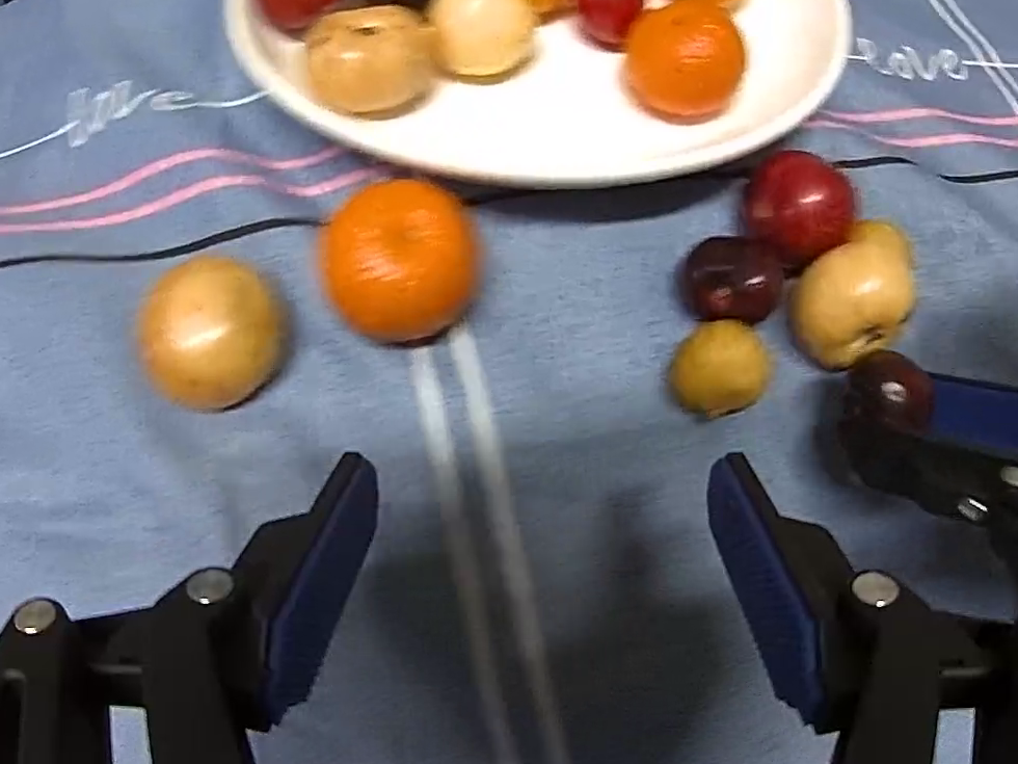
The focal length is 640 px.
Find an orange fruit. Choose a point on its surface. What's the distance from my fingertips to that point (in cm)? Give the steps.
Where the fingertips would meet: at (537, 462), depth ≈ 13.1 cm
Orange fruit: at (398, 249), depth ≈ 16.5 cm
Forward = object depth − fingertip depth = 16.5 − 13.1 = 3.4 cm
Right of the fingertips ≈ -3.7 cm
Down from the fingertips ≈ -4.7 cm
Straight-line distance = √(forward² + right² + down²) = √(3.4² + (-3.7)² + (-4.7)²) = 6.9 cm
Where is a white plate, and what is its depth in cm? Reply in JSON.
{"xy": [560, 123], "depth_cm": 22.0}
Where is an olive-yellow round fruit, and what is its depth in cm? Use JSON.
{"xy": [208, 324], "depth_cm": 16.0}
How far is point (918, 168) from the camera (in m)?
0.221
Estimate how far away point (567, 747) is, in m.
0.137
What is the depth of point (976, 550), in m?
0.162
